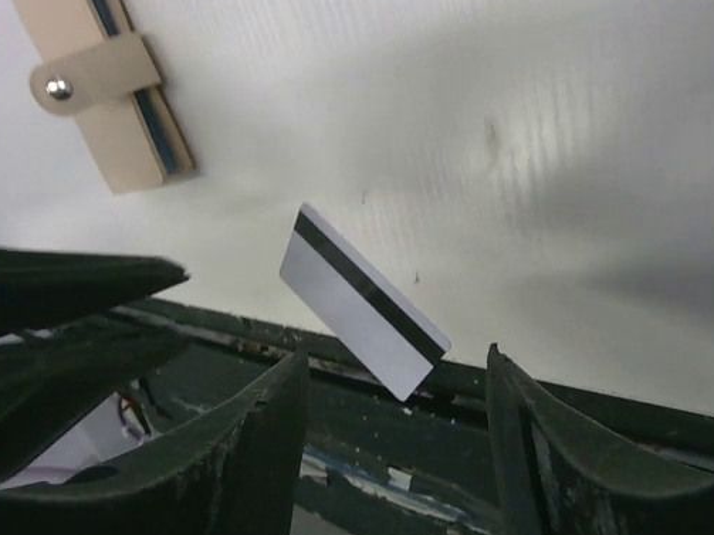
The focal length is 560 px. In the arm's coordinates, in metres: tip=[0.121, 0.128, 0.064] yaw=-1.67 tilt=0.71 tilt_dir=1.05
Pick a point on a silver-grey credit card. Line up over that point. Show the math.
Silver-grey credit card: pixel (361, 305)
Spot straight below the gripper: (502, 272)
Gap right in the picture ≈ -0.066 m
Gap up in the picture ≈ -0.042 m
Picture right, in the arm's axes = (cos(yaw), sin(yaw)) = (cos(-1.67), sin(-1.67)) = (-0.099, -0.995)
Picture up, in the arm's axes = (-sin(yaw), cos(yaw)) = (0.995, -0.099)
Move = gap right × picture right + gap up × picture up = -0.066 × (-0.099, -0.995) + (-0.042) × (0.995, -0.099) = (-0.035, 0.070) m
New position = tip + move = (0.121, 0.128) + (-0.035, 0.070) = (0.086, 0.198) m
Length of the move = √((-0.035)² + 0.070²) = 0.078 m
Already lined up (within 0.02 m)? 0.078 ≥ 0.02, so no
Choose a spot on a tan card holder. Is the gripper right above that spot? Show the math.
Tan card holder: pixel (98, 78)
Spot straight below the gripper: (502, 272)
Gap right in the picture ≈ -0.182 m
Gap up in the picture ≈ 0.043 m
Picture right, in the arm's axes = (cos(yaw), sin(yaw)) = (cos(-1.67), sin(-1.67)) = (-0.099, -0.995)
Picture up, in the arm's axes = (-sin(yaw), cos(yaw)) = (0.995, -0.099)
Move = gap right × picture right + gap up × picture up = -0.182 × (-0.099, -0.995) + 0.043 × (0.995, -0.099) = (0.061, 0.177) m
New position = tip + move = (0.121, 0.128) + (0.061, 0.177) = (0.182, 0.305) m
Length of the move = √(0.061² + 0.177²) = 0.187 m
Lined up (within 0.02 m)? 0.187 ≥ 0.02, so no
